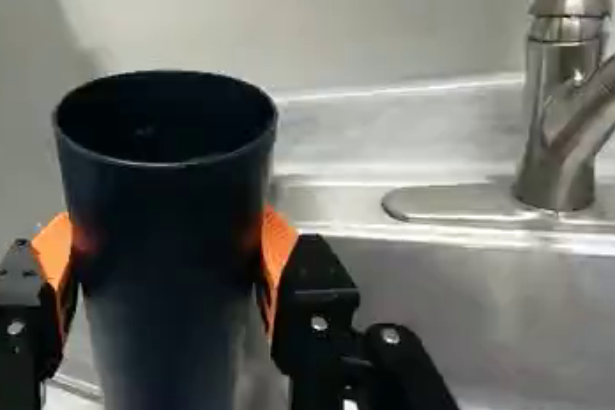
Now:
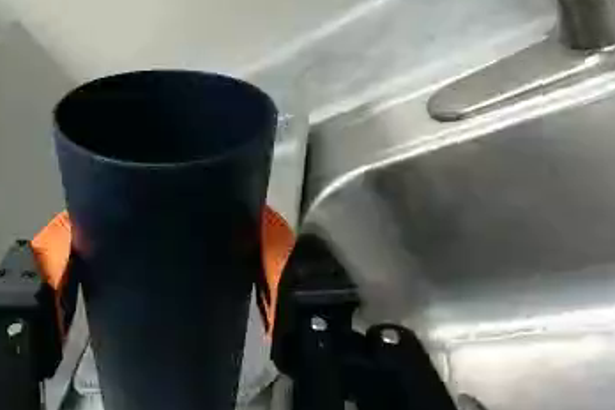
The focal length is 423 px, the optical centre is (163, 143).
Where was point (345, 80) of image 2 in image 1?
[318, 146]
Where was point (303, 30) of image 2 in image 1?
[300, 87]
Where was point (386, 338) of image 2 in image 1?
on the gripper
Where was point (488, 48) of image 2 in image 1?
[446, 170]
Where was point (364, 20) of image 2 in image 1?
[358, 102]
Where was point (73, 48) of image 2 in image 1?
[81, 7]
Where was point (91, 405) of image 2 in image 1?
out of view
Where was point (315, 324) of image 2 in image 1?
on the gripper
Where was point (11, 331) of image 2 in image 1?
on the gripper
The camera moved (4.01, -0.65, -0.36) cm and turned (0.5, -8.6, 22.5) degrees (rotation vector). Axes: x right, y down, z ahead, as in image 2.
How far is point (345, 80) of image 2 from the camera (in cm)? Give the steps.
Match in image 1: (318, 146)
Lens distortion: small
Corrected for the turn = (318, 146) rotated by (-0.5, 8.6, -22.5) degrees = (382, 73)
Parallax in x = 382 - 345 = 37 px
Pixels from centre = 382 - 163 = 219 px
Depth = (focal length * move right - pixels from centre * move ahead) / parallax = (423 * 4.01 - 219 * (-0.36)) / 37 = (1696.23 - (-78.84)) / 37 = 1775.07 / 37 = 48.0 cm
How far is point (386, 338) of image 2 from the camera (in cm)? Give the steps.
Match in image 1: it moves with the camera, so can't triangulate
Depth by eye ≈ 11.8 cm
